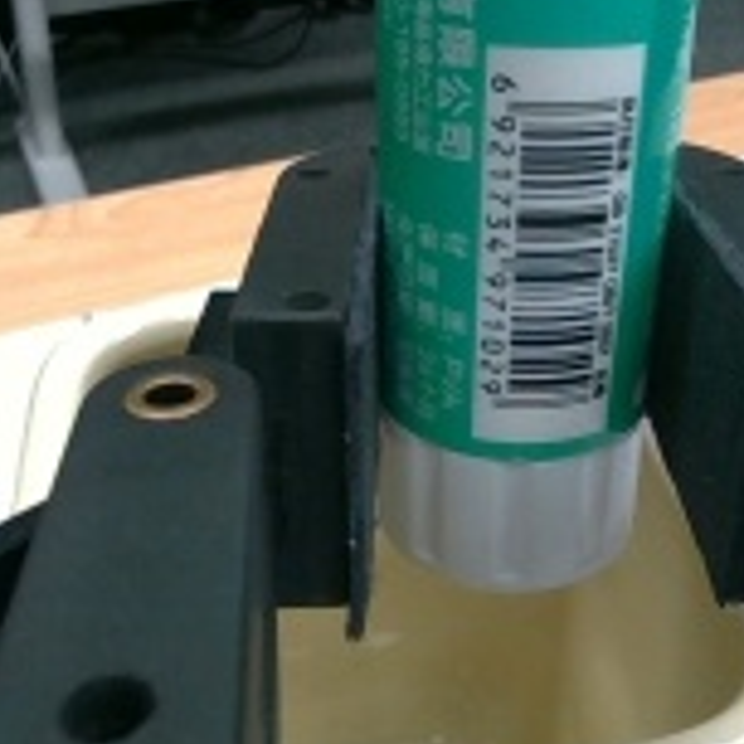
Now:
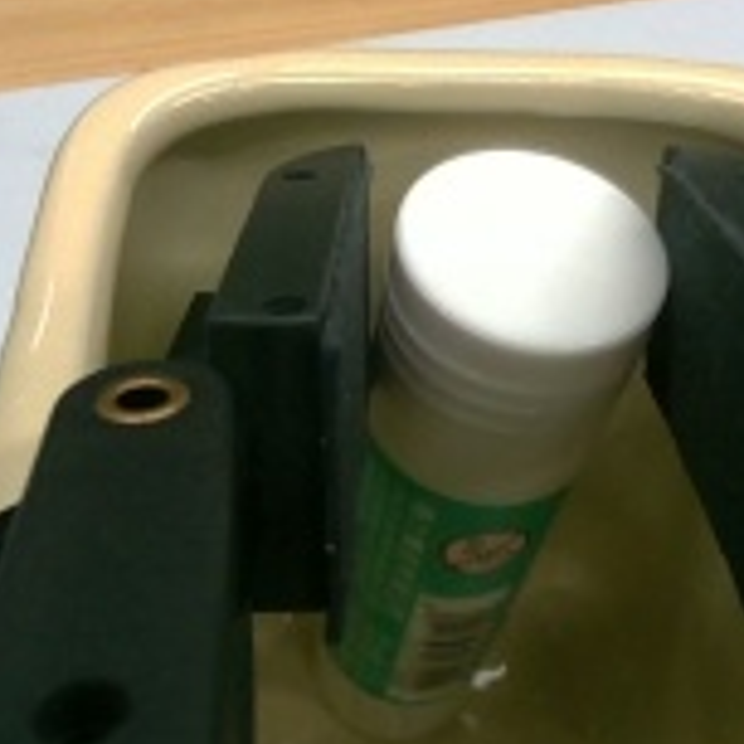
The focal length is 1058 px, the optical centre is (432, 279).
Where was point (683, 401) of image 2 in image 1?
on the gripper
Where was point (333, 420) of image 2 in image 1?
on the gripper
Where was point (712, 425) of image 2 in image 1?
on the gripper
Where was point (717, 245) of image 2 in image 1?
on the gripper
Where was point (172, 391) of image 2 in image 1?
on the gripper
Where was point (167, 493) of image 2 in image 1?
on the gripper
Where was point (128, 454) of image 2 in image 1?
on the gripper
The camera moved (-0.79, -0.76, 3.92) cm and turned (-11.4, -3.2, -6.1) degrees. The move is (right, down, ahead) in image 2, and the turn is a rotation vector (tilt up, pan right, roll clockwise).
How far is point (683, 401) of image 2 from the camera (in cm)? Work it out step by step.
In image 1: it moves with the camera, so can't triangulate
Depth by eye: about 9.5 cm
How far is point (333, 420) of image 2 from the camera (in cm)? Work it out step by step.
In image 1: it moves with the camera, so can't triangulate
Depth by eye: about 7.9 cm
